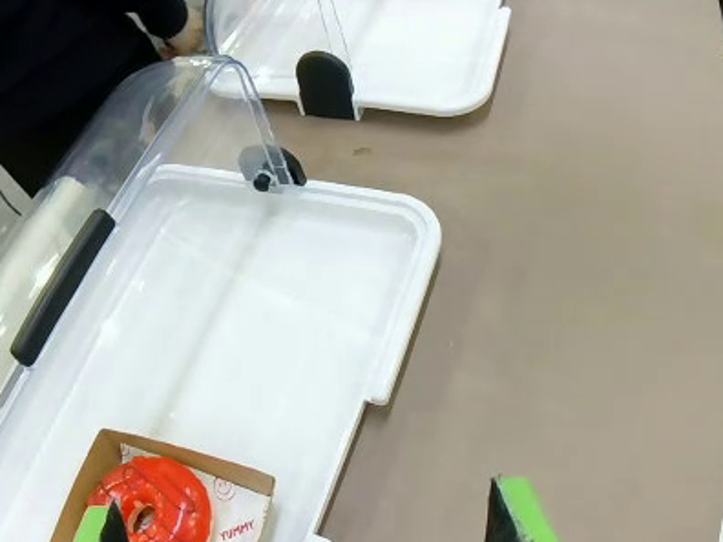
The extra depth of the spot at (57, 125) over the spot at (599, 345) is 237mm.
From the viewpoint of this photo, the spot at (313, 343) is 498mm away.
From where the picture was taken, the spot at (603, 0) is about 715mm away.
Of the spot at (88, 369) and the spot at (44, 137), the lower depth value goes to the spot at (88, 369).
